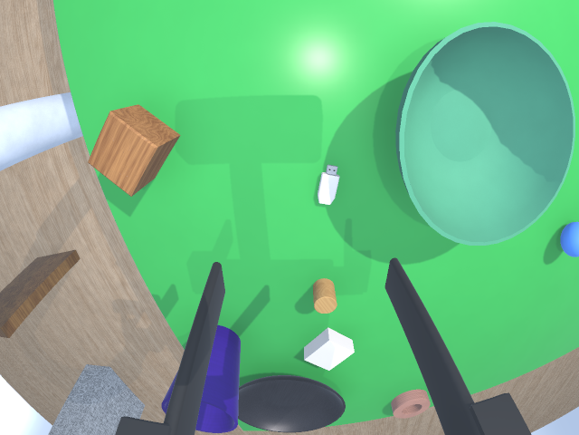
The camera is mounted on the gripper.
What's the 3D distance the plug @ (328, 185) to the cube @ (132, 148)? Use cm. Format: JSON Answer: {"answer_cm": 14.7}
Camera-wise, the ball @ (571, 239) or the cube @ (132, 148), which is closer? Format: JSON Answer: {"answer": "cube"}
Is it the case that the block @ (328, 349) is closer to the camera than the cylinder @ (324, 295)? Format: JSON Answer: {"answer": false}
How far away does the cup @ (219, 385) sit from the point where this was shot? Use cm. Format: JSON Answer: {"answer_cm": 23.5}
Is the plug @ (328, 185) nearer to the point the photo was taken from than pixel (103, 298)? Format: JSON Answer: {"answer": true}
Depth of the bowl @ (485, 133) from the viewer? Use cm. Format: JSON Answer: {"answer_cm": 20.8}
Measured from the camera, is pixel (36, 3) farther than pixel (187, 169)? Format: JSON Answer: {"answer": true}
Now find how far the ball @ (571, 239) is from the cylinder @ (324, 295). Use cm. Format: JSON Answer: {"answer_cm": 27.9}
